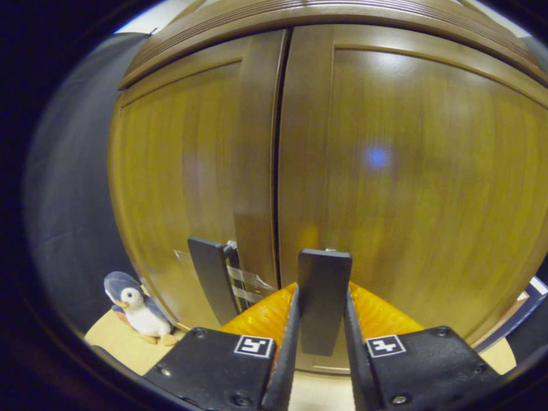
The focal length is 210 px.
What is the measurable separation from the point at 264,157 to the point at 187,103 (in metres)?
0.097

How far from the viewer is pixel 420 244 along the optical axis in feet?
0.367

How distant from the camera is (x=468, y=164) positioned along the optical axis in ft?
0.268

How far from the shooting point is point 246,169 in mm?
142

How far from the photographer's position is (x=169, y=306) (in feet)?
0.987

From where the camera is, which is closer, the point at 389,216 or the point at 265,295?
the point at 389,216

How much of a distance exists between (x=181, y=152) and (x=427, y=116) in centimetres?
19.1

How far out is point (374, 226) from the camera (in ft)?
0.398

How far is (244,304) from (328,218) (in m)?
0.141

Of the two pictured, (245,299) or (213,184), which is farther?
(245,299)

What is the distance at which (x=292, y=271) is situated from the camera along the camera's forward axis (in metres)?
0.157

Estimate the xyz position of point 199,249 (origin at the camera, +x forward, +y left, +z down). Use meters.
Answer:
(0.133, 0.054, 0.034)

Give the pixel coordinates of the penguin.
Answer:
[134, 308]

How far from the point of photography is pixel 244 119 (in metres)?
0.131

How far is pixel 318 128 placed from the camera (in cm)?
11.5

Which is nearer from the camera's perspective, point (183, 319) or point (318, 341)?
point (318, 341)

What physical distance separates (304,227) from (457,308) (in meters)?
0.191

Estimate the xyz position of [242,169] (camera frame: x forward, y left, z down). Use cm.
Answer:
(14.3, 2.4, -2.9)
